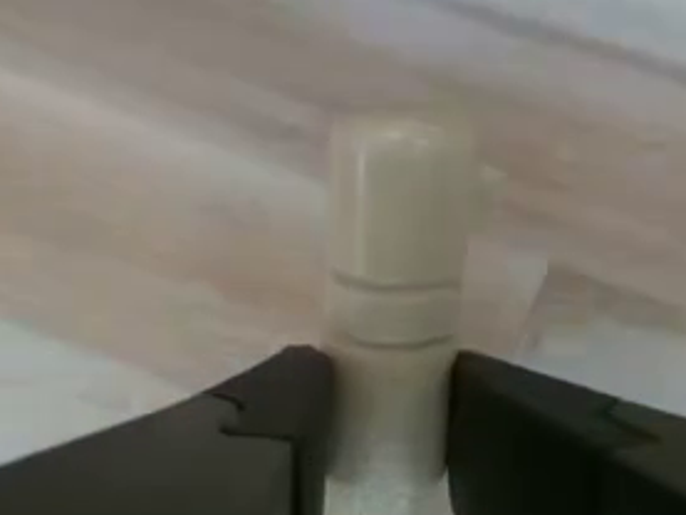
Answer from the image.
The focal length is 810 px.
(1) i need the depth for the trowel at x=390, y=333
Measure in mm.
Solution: About 94 mm.
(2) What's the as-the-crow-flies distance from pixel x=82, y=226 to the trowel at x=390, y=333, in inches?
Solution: About 2.8 in.
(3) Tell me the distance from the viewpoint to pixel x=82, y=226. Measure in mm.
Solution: About 142 mm.
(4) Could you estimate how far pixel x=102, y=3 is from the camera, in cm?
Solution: About 13.6 cm.
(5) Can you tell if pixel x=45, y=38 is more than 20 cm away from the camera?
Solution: Nope.
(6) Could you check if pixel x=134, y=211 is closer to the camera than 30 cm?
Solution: Yep.
